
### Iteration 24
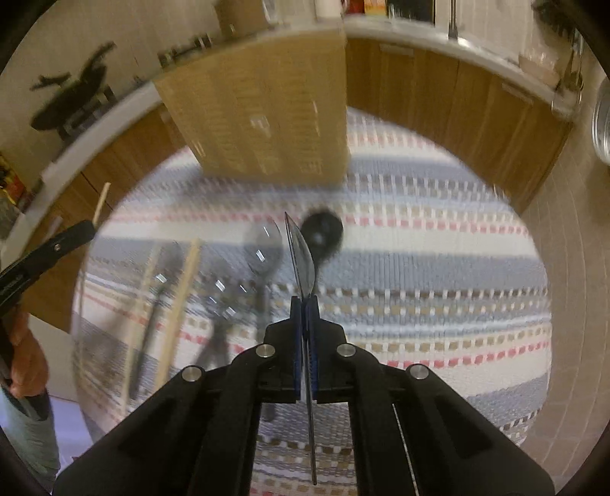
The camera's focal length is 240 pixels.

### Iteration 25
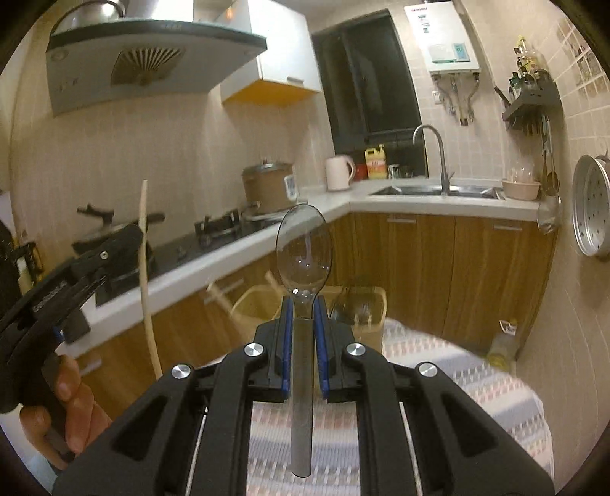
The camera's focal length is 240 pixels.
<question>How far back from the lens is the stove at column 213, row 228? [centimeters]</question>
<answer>91.0 cm</answer>
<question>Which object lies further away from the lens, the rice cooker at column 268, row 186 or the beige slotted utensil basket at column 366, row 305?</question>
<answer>the rice cooker</answer>
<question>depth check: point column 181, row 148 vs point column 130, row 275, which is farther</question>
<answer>point column 181, row 148</answer>
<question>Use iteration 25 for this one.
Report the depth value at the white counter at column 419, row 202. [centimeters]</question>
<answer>90.8 cm</answer>
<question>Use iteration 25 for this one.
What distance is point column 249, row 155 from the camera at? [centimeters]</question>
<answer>134.5 cm</answer>
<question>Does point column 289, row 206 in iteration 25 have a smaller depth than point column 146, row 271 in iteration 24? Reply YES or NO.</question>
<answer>NO</answer>
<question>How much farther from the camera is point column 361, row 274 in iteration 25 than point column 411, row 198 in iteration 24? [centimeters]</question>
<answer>102.2 cm</answer>
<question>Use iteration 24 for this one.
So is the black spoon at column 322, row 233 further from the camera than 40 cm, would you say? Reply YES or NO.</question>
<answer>NO</answer>
